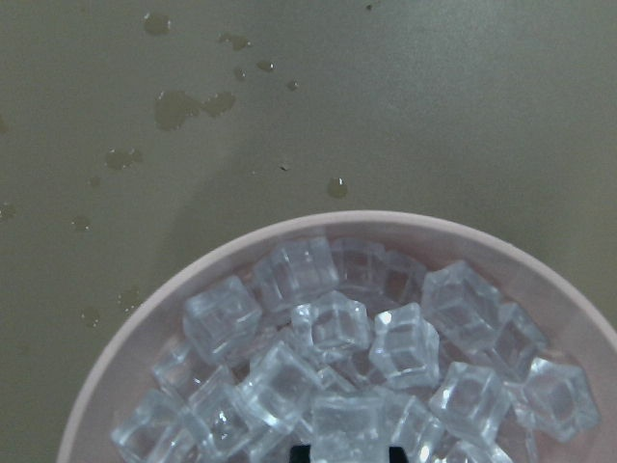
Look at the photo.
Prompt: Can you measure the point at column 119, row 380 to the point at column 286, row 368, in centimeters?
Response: 6.2 centimeters

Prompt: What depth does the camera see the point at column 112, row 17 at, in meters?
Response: 0.235 meters

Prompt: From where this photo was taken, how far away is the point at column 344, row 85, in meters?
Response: 0.237 meters

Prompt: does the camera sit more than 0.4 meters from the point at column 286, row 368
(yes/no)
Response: no

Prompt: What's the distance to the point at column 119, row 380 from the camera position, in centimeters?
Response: 15.4 centimeters

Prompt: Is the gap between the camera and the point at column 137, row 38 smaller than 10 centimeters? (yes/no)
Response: no

